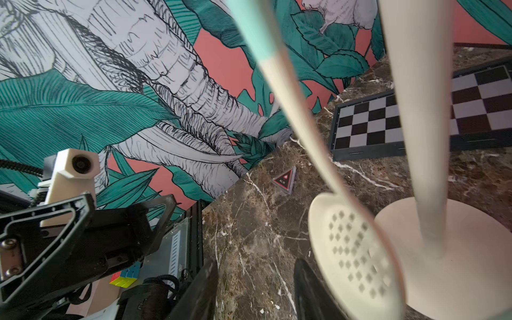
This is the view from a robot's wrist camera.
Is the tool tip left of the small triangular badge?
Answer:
Yes.
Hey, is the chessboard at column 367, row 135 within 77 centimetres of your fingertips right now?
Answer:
Yes.
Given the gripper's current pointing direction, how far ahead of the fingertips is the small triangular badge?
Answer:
Around 30.7 centimetres forward.
